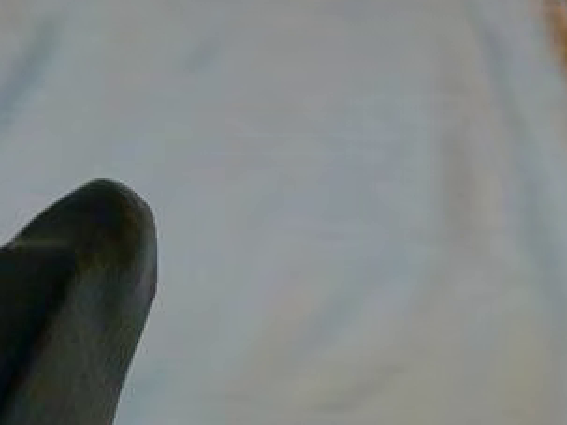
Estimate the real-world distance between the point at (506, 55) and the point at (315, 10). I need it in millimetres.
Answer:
135 mm
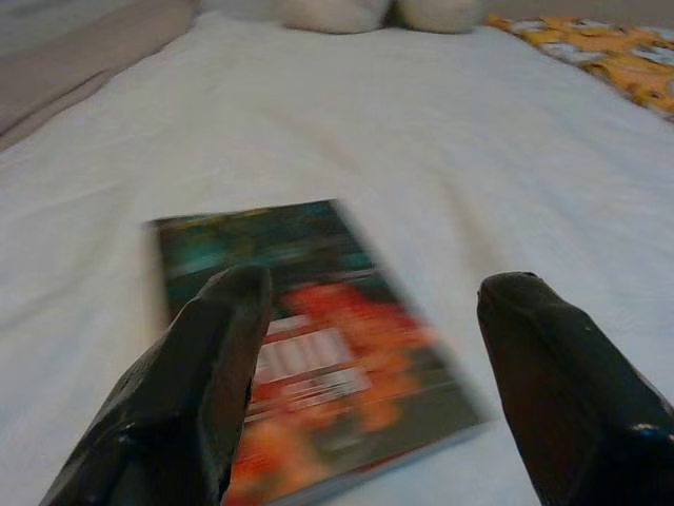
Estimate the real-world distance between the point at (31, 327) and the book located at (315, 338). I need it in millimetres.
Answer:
161 mm
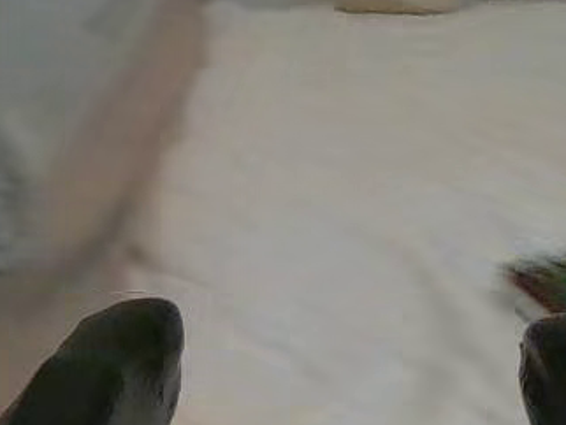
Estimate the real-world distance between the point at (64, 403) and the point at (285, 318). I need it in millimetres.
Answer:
316 mm
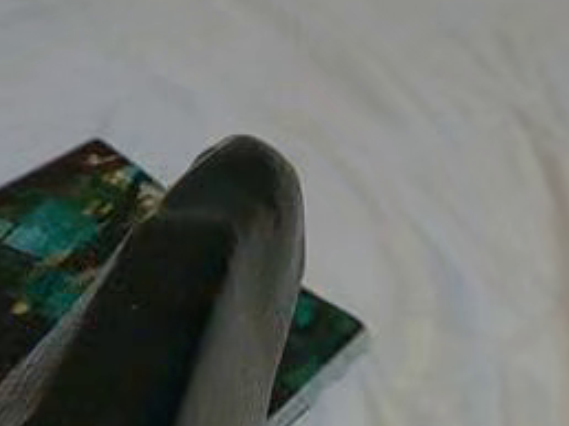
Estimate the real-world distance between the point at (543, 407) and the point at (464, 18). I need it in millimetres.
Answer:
336 mm
